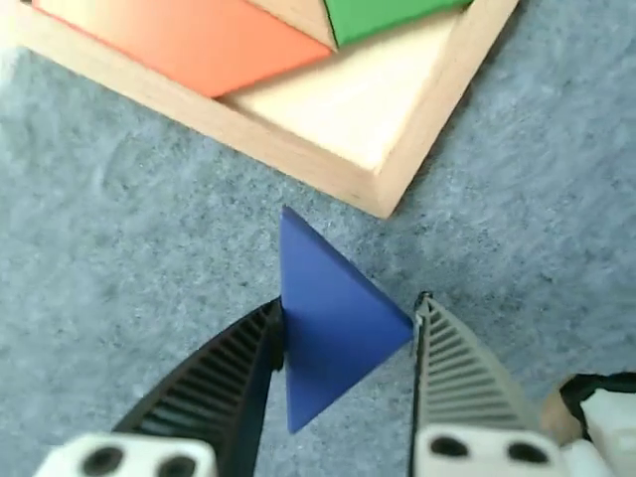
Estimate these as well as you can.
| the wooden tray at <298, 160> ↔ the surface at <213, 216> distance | 3.6 cm |
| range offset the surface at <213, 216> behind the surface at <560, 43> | 2.3 cm |
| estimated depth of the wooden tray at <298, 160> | 12.8 cm |
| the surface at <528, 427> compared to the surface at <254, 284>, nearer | The surface at <528, 427> |
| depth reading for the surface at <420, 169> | 13.7 cm |
